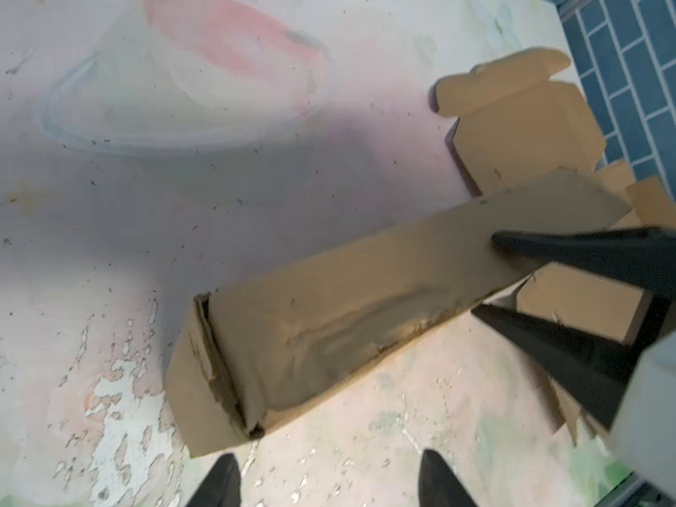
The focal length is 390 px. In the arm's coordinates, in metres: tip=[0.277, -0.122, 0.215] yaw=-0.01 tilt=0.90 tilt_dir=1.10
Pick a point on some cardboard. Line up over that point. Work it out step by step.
Cardboard: at (280, 337)
Going straight down, the gripper lands at: (177, 414)
Gap right in the image ≈ 0.002 m
Gap up in the image ≈ 0.031 m
Image right, in the arm's axes = (cos(yaw), sin(yaw)) = (cos(-0.01), sin(-0.01)) = (1.000, -0.010)
Image up, in the arm's axes = (-sin(yaw), cos(yaw)) = (0.010, 1.000)
Move = gap right × image right + gap up × image up = 0.002 × (1.000, -0.010) + 0.031 × (0.010, 1.000) = (0.002, 0.031) m
Goal = tip + move = (0.277, -0.122) + (0.002, 0.031) = (0.279, -0.091) m
Distance to move = √(0.002² + 0.031²) = 0.031 m
Lined up to begin with (within 0.02 m)? 0.031 ≥ 0.02, so no
